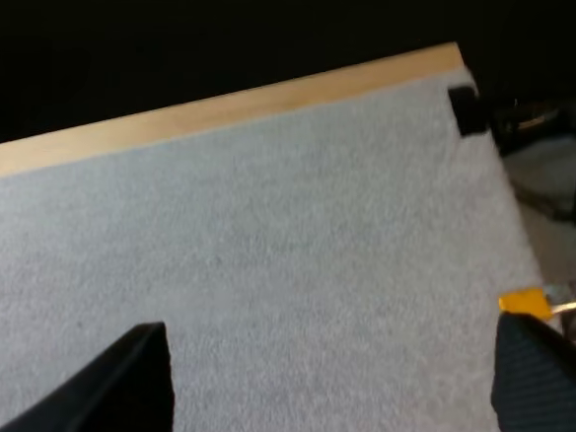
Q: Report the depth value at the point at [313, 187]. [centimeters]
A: 56.4cm
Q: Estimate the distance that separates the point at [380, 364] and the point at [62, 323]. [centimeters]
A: 27.8cm
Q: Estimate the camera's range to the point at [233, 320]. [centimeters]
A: 49.2cm
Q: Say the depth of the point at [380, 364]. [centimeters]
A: 44.0cm
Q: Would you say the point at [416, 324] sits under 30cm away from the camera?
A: No
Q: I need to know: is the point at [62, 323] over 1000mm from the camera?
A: No
